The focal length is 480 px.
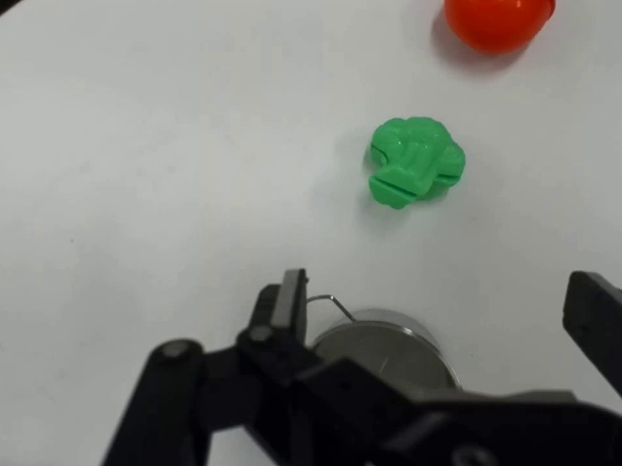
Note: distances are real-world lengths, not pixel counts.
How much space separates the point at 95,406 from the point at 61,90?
0.231 meters

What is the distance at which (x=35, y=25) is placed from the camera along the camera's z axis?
37.0cm

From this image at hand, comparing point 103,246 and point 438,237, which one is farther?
point 103,246

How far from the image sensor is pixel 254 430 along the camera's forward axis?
11.8 centimetres

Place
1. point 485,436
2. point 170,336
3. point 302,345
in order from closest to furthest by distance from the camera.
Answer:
point 485,436, point 302,345, point 170,336

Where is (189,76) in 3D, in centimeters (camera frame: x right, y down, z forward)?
(-8.5, -11.0, 34.1)

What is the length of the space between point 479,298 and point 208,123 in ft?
0.711

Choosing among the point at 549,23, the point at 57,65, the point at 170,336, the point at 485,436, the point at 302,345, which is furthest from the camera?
the point at 57,65

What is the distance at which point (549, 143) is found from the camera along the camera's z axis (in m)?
0.286

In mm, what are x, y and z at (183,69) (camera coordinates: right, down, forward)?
(-89, -115, 342)

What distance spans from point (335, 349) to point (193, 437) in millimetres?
176

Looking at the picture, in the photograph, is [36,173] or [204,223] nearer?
[204,223]

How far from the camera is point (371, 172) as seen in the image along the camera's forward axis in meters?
0.310

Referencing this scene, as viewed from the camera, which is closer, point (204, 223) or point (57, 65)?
point (204, 223)

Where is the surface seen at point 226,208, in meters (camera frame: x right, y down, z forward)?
(-0.058, -0.017, 0.332)

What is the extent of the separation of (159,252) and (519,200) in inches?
9.66

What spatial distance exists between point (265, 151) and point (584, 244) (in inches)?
8.38

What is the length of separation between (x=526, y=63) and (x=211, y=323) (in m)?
0.268

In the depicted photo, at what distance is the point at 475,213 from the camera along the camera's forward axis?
295 mm

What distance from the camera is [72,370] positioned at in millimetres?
356

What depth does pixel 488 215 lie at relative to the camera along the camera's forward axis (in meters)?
0.293

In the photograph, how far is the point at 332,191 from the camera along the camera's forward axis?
0.316m

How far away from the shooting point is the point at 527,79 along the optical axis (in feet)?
0.952
